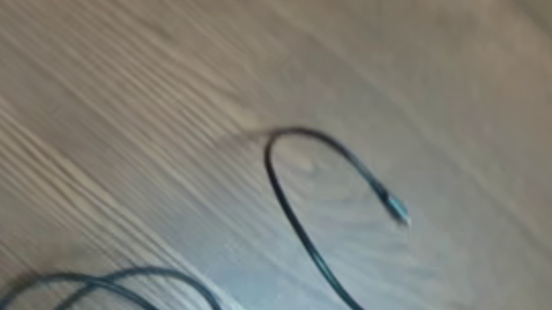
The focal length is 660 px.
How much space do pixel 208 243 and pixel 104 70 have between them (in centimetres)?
14.9

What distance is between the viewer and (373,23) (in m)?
0.57

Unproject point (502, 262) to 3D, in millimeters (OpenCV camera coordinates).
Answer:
(195, 92, 555)

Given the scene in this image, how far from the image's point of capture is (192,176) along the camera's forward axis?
503 millimetres

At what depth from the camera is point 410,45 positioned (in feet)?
1.89

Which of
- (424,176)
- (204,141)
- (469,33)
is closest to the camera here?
(204,141)

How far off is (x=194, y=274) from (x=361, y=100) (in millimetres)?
197

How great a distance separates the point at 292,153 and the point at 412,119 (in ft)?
0.37

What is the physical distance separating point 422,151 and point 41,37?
0.31m

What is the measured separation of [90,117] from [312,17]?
19.7 centimetres

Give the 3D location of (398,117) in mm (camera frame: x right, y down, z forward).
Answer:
(103, -31, 558)

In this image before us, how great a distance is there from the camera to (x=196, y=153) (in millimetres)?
507

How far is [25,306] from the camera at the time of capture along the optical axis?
0.46 m

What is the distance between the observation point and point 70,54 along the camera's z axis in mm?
499

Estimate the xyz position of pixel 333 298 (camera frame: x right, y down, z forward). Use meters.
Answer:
(0.045, 0.113, 0.511)

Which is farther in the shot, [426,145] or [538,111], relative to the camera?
[538,111]

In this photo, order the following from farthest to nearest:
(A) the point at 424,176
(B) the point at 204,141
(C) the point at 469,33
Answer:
1. (C) the point at 469,33
2. (A) the point at 424,176
3. (B) the point at 204,141

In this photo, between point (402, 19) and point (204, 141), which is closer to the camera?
point (204, 141)

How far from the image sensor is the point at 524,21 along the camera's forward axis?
0.61 metres

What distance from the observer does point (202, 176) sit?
50.5cm

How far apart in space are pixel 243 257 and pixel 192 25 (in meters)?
0.18

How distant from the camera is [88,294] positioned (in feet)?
1.53

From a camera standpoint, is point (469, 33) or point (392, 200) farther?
point (469, 33)
